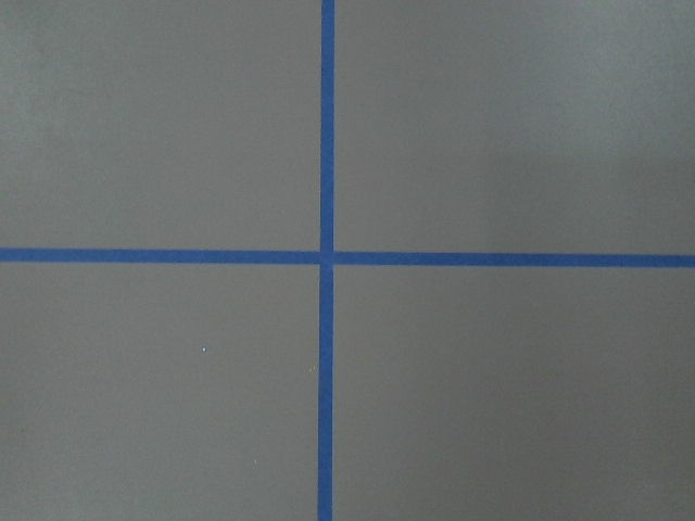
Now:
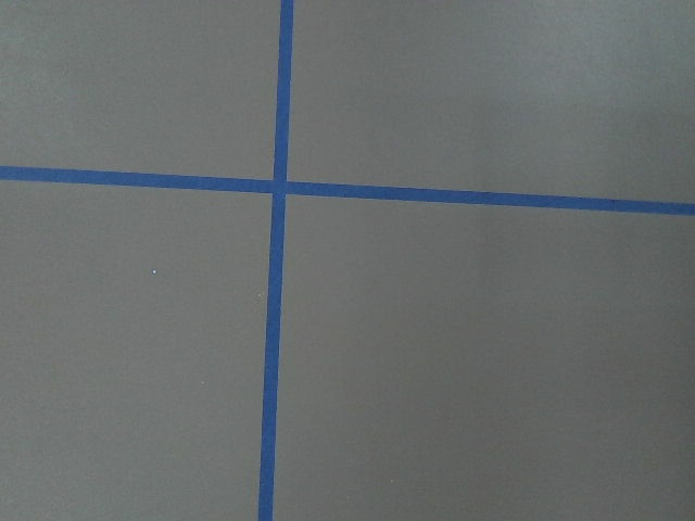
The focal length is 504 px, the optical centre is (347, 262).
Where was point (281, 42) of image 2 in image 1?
[323, 109]
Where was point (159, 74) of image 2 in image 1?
[202, 148]
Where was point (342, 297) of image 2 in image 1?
[395, 369]
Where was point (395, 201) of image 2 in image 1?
[446, 266]
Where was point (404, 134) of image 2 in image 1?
[452, 196]
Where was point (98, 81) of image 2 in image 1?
[142, 159]
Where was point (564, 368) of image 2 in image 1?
[629, 436]
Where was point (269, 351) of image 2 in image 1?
[322, 427]
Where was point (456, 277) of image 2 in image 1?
[512, 343]
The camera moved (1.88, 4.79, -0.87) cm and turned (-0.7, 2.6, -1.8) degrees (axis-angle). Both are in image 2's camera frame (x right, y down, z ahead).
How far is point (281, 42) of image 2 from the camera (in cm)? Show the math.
Match in image 1: (323, 109)
Lens distortion: small
Without the rotation = (323, 109) rotated by (0.7, -2.6, 1.8) degrees = (305, 101)
Parallax in y = 101 - 42 = 59 px
Pixels from centre = 101 - 262 = -161 px
Depth = (focal length * move down - pixels from centre * move ahead) / parallax = (504 * 4.79 - (-161) * (-0.87)) / 59 = (2414.16 - 140.07) / 59 = 2274.09 / 59 = 38.5 cm
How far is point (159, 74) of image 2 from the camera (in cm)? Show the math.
Match in image 1: (202, 148)
Lens distortion: small
Without the rotation = (202, 148) rotated by (0.7, -2.6, 1.8) degrees = (180, 135)
Parallax in y = 135 - 74 = 61 px
Pixels from centre = 135 - 262 = -127 px
Depth = (focal length * move down - pixels from centre * move ahead) / parallax = (504 * 4.79 - (-127) * (-0.87)) / 61 = (2414.16 - 110.49) / 61 = 2303.67 / 61 = 37.8 cm
